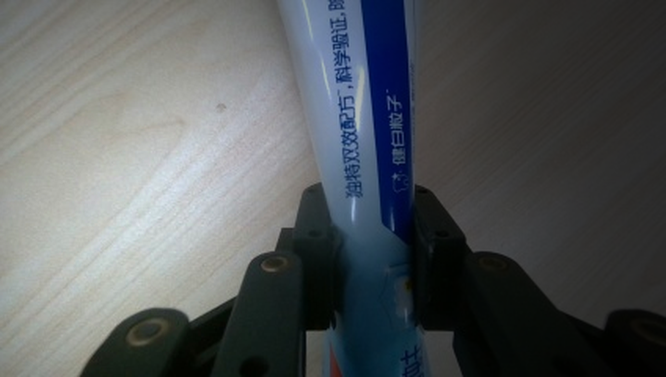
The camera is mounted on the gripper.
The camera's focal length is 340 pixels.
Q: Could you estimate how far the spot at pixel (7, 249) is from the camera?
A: 0.121 meters.
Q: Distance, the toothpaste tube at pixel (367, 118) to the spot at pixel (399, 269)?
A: 0.037 meters.
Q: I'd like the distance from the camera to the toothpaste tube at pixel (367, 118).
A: 0.079 meters.
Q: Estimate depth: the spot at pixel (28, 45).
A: 0.117 meters.
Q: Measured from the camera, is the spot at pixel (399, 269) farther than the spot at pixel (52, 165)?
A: No.
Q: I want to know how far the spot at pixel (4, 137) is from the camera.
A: 0.118 meters.
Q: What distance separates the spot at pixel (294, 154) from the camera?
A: 0.127 meters.
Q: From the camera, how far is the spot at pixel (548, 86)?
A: 0.134 meters.
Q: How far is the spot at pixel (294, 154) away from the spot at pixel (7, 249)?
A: 0.107 meters.
